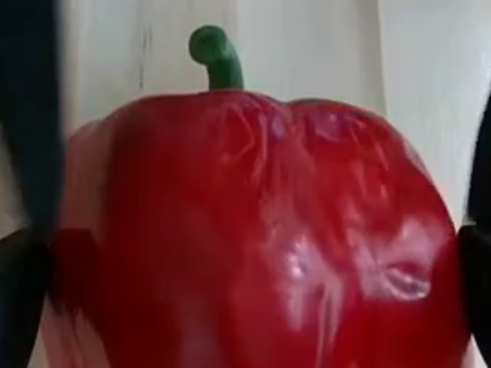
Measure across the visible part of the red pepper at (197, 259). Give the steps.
Actual span ≈ 6.4 cm
Edge pixels: (55, 259), (457, 259)
Apparent span = 457 − 55 = 402 px
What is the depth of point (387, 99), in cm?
16.4
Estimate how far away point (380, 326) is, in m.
0.084
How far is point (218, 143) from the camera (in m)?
0.086
